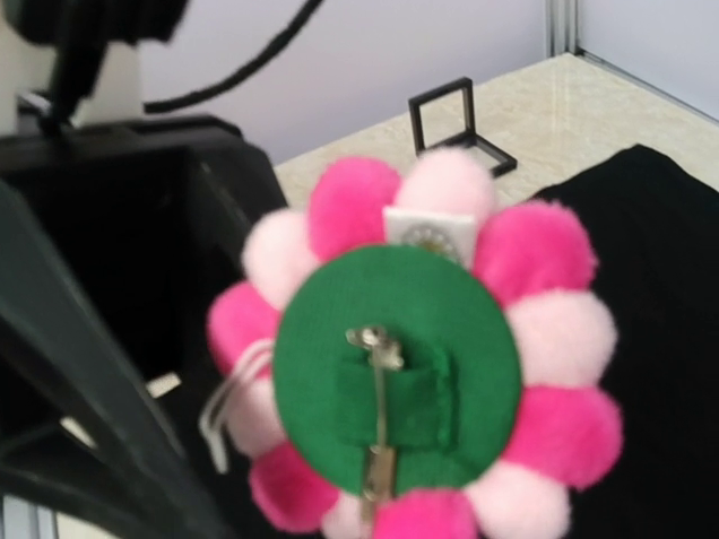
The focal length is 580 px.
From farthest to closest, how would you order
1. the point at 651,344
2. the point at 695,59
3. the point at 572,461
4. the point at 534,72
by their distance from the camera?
the point at 534,72 → the point at 695,59 → the point at 651,344 → the point at 572,461

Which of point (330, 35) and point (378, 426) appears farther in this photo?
point (330, 35)

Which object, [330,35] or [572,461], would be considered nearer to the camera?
[572,461]

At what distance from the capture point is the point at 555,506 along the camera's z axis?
0.077m

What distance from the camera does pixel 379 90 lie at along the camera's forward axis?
0.691m

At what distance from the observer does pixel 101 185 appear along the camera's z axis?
106mm

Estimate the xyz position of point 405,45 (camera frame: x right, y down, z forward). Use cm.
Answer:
(5.6, -27.0, 67.0)

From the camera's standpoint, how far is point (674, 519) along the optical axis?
11.24 inches

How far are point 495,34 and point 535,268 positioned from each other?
0.726 metres

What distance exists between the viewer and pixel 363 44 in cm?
64.6

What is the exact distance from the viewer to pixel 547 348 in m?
0.076

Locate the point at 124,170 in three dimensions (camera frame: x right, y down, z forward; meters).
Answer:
(-0.046, -0.020, 0.108)

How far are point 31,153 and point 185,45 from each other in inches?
20.26

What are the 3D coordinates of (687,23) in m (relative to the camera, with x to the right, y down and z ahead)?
(0.363, -0.272, 0.559)

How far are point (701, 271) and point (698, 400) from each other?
0.399ft

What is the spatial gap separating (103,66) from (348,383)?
86 mm

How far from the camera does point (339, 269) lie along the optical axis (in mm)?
84

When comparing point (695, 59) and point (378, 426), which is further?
point (695, 59)

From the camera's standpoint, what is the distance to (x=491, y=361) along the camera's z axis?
78 mm

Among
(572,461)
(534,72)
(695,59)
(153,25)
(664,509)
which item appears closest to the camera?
(572,461)

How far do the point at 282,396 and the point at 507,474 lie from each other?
0.035 m

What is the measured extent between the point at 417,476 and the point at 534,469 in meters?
0.017

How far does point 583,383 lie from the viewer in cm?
7.8
